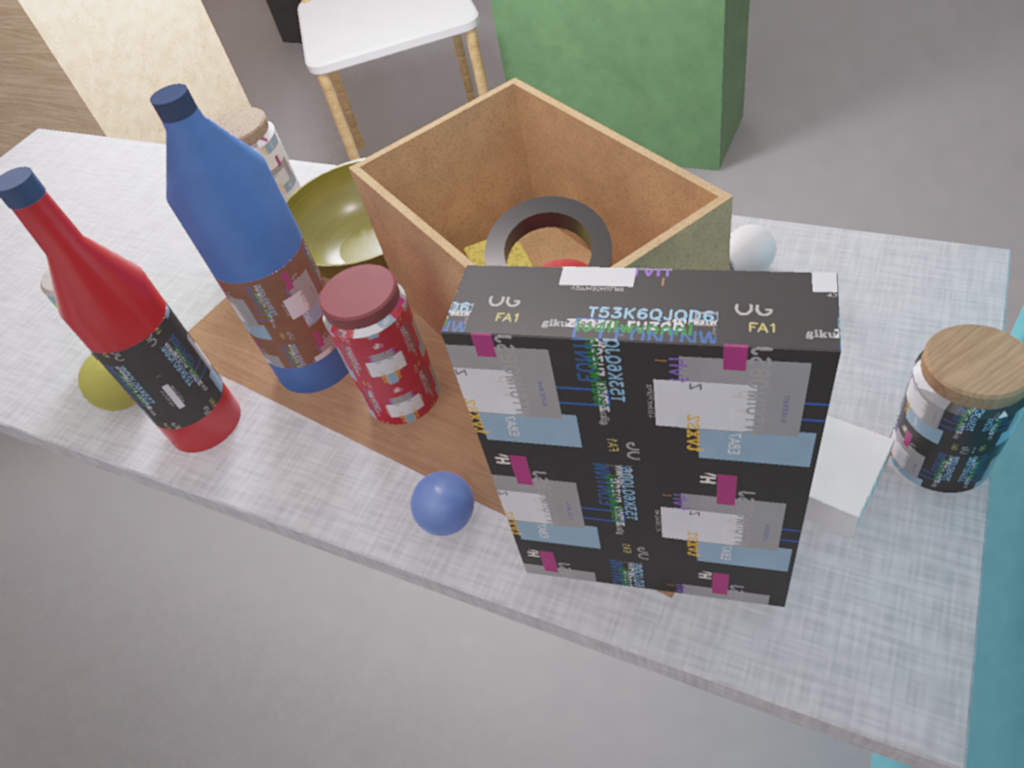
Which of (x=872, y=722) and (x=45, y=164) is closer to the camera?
(x=872, y=722)

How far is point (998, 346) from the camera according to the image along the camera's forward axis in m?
0.535

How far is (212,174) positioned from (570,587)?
1.419 ft

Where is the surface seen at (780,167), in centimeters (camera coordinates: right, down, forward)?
(70.6, -56.9, 201.8)

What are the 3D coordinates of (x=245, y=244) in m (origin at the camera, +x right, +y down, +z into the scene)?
(-0.225, -0.118, 0.647)

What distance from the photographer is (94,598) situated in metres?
1.533

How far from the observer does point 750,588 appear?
0.554m

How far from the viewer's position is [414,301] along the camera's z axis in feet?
2.694

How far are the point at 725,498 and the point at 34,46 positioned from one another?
1.428m

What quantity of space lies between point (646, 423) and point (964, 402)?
0.821 ft

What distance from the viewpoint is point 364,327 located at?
640mm

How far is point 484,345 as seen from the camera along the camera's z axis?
407 mm

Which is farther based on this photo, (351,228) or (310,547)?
(310,547)

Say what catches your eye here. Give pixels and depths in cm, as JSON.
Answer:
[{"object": "box", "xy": [651, 418], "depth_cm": 42.4}]

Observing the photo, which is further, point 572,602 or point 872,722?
point 572,602

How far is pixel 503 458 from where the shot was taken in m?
0.491

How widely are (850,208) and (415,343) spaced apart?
154.4 cm

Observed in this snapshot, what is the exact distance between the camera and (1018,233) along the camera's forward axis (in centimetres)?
172.2
